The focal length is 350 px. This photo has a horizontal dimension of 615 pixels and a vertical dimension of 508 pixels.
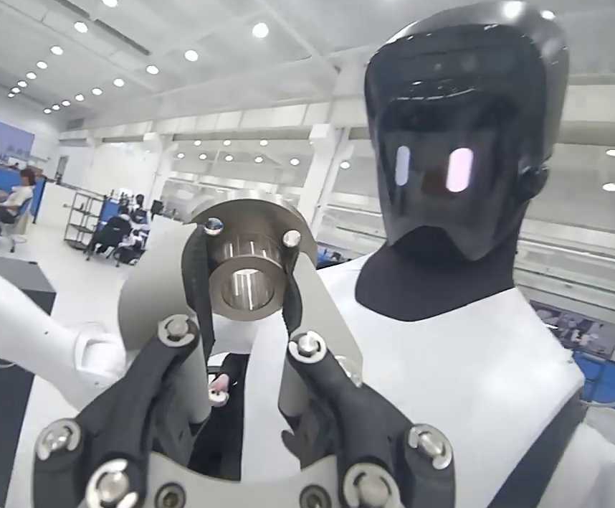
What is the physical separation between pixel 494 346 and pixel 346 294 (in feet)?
0.423

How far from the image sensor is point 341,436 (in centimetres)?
7.3

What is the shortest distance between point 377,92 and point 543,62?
0.414ft

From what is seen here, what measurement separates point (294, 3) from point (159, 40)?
2.836 meters

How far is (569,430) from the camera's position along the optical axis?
27.9 centimetres

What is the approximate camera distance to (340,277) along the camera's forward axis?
15.28 inches

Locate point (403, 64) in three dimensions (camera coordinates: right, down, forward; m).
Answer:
(0.081, -0.161, 0.309)

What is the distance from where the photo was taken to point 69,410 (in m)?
1.721

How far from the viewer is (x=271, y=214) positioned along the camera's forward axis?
0.126 meters

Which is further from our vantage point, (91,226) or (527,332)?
(91,226)

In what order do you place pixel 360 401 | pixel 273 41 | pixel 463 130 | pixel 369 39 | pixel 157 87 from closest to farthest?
1. pixel 360 401
2. pixel 463 130
3. pixel 369 39
4. pixel 273 41
5. pixel 157 87

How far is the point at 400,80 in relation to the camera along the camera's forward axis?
317mm

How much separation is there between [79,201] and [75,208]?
28.5 centimetres

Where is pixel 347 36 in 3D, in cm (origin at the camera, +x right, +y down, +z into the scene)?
(56.7, -308.5, 502.6)

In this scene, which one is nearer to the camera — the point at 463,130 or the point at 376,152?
the point at 463,130

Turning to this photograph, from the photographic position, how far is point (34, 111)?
20.754ft

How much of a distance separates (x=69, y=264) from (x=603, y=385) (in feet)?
27.478

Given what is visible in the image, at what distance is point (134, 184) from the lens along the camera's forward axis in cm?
709.4

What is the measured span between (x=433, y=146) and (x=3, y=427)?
1.428 metres

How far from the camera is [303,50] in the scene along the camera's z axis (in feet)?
18.171

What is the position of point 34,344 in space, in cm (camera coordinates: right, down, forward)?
(-39.4, 13.3, 42.7)

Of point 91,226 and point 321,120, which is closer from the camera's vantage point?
point 91,226

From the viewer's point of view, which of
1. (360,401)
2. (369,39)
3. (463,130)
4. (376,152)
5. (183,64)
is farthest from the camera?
(183,64)
